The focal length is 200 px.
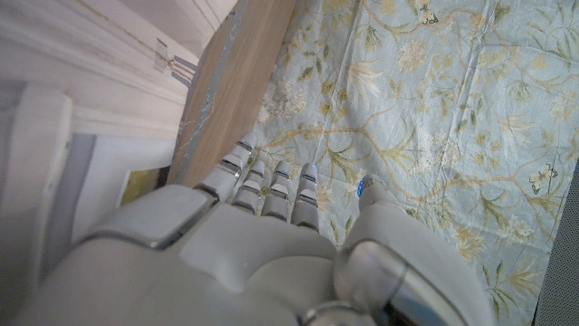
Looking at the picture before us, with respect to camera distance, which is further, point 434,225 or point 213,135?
point 434,225

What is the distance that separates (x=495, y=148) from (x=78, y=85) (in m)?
0.779

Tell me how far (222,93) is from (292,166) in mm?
274

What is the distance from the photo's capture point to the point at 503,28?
0.530 meters

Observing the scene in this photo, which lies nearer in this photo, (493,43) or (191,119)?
(191,119)

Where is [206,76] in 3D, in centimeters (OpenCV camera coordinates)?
(-9.4, -9.4, 21.9)

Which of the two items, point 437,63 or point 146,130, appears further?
point 437,63

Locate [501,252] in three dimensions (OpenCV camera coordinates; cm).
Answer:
(56.1, 20.4, 54.1)

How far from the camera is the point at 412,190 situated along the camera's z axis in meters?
0.521

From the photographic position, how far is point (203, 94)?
0.732 feet

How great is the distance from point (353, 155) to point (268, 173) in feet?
0.729

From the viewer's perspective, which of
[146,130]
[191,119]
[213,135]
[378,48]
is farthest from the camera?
[378,48]

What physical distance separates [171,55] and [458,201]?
671 millimetres

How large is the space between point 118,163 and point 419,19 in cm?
68.5

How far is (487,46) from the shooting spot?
1.738ft

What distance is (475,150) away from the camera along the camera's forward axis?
0.535m

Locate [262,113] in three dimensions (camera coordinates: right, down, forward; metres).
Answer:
(-0.078, -0.132, 0.510)

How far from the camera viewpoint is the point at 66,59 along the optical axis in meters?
0.085

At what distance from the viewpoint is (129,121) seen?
123 mm

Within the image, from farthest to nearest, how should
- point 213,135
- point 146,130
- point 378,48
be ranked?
point 378,48 > point 213,135 > point 146,130

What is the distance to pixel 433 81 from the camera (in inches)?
20.81

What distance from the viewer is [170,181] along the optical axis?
21.1cm

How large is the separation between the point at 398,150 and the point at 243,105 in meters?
0.396
